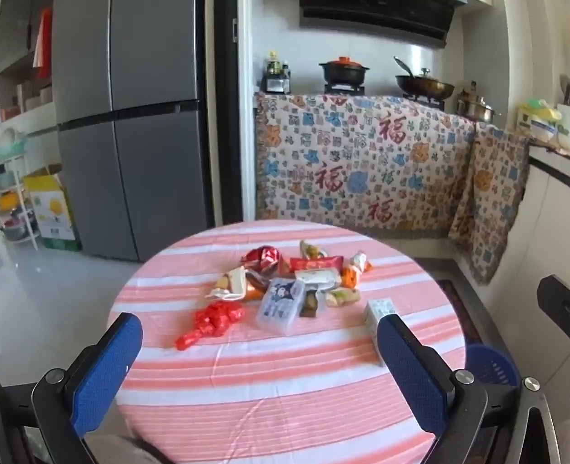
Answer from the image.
Q1. The surface at (253, 422) or the surface at (454, 77), farther from camera? Answer in a sentence.
A1. I'd go with the surface at (454, 77).

Q2. What's the camera depth reading for the surface at (111, 204)? Answer in a sentence.
A2. It's about 101.8 cm away.

Q3. Give an estimate of the distance between the surface at (161, 370) and the surface at (253, 422). Answer in a sentence.
A3. I'd say 14.2 cm.

Q4. Please report how much more distance separates the camera from the surface at (372, 293) than from the surface at (161, 370). Tell me briefly.
A4. By about 17.7 cm.

Q5. Estimate how far from the lens the surface at (153, 4) is. Answer in a sentence.
A5. The depth is 66.8 cm.

